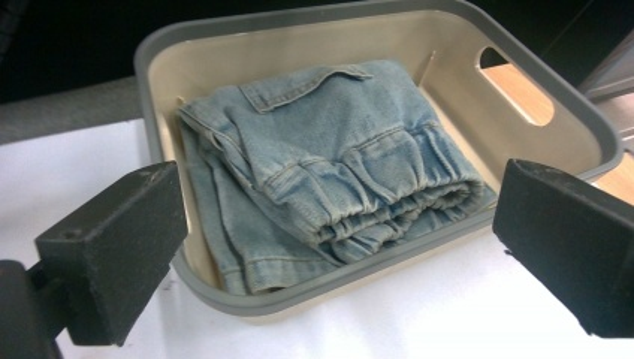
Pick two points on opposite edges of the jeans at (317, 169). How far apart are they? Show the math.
Actual size ≈ 15.9 cm
Edge pixels: (215, 193), (448, 139)
Size in the image = √((448 - 215)² + (193 - 139)²) = 239 px
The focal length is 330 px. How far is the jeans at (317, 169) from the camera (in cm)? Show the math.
Distance = focal length × actual size / size in the image = 330 × 15.9 / 239 = 22.0 cm
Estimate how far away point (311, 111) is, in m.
0.24
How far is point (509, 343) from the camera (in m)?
0.21
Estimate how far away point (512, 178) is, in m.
0.08
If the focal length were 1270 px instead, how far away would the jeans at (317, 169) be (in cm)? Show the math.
Distance = focal length × actual size / size in the image = 1270 × 15.9 / 239 = 84.5 cm
